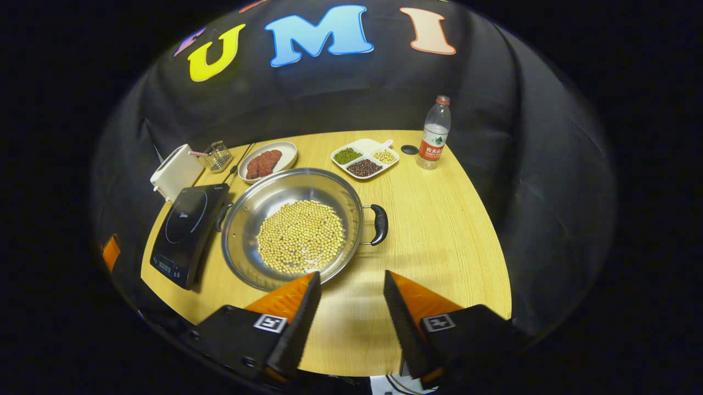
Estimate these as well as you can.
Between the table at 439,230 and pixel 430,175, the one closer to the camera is the table at 439,230.
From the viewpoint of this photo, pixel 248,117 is 52.0cm away.
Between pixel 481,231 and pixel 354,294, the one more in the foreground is pixel 354,294.
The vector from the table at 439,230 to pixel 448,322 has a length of 26.9cm.
